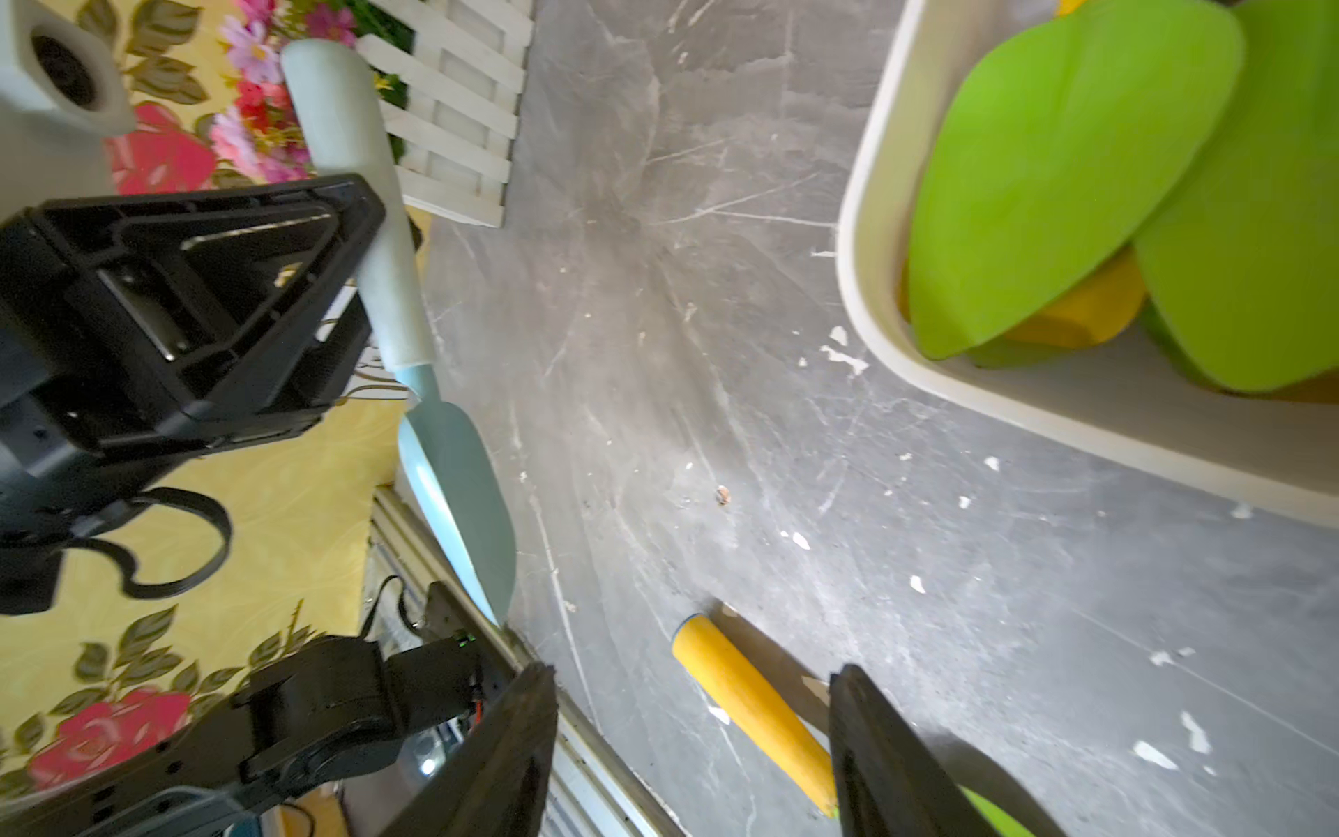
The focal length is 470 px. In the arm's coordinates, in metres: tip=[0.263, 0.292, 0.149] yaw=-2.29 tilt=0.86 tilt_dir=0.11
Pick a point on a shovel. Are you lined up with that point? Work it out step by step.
Shovel: pixel (356, 134)
Spot straight below the gripper: (902, 570)
Error right in the picture ≈ -0.125 m
Error up in the picture ≈ 0.147 m
Picture right, in the arm's axes = (cos(yaw), sin(yaw)) = (cos(-2.29), sin(-2.29)) = (-0.659, -0.752)
Picture up, in the arm's axes = (-sin(yaw), cos(yaw)) = (0.752, -0.659)
Move = error right · picture right + error up · picture up = -0.125 · (-0.659, -0.752) + 0.147 · (0.752, -0.659) = (0.193, -0.003) m
Target = tip + move = (0.263, 0.292) + (0.193, -0.003) = (0.456, 0.289) m
Distance to move = √(0.193² + (-0.003)²) = 0.193 m
Lined up (within 0.02 m)? 0.193 ≥ 0.02, so no
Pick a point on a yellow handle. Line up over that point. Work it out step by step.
Yellow handle: pixel (713, 660)
Spot straight below the gripper: (902, 570)
Error right in the picture ≈ -0.083 m
Error up in the picture ≈ -0.049 m
Picture right, in the arm's axes = (cos(yaw), sin(yaw)) = (cos(-2.29), sin(-2.29)) = (-0.659, -0.752)
Picture up, in the arm's axes = (-sin(yaw), cos(yaw)) = (0.752, -0.659)
Move = error right · picture right + error up · picture up = -0.083 · (-0.659, -0.752) + (-0.049) · (0.752, -0.659) = (0.018, 0.095) m
Target = tip + move = (0.263, 0.292) + (0.018, 0.095) = (0.281, 0.387) m
Distance to move = √(0.018² + 0.095²) = 0.097 m
Lined up before the move (within 0.02 m)? 0.097 ≥ 0.02, so no
